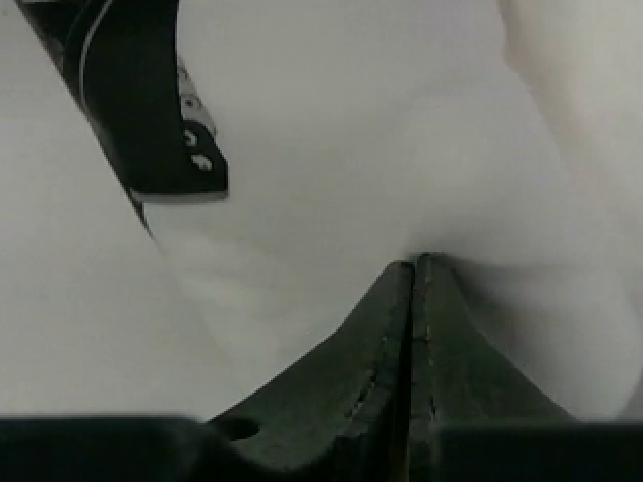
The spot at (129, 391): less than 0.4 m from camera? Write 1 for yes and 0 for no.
1
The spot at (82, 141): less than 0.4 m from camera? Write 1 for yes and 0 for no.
1
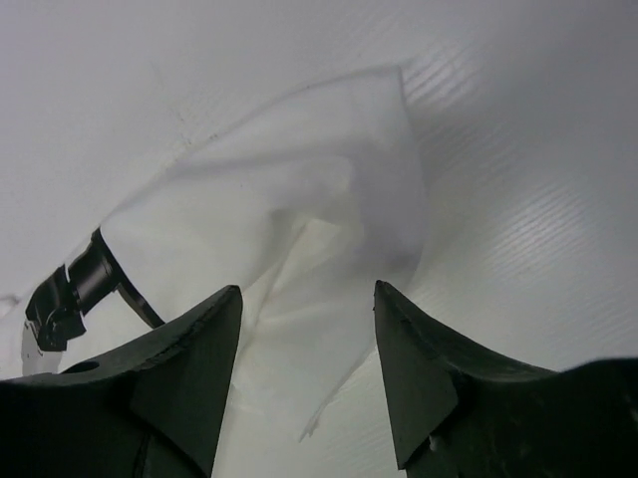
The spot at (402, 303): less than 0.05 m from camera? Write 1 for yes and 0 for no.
0
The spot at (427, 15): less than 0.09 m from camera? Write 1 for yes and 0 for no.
0
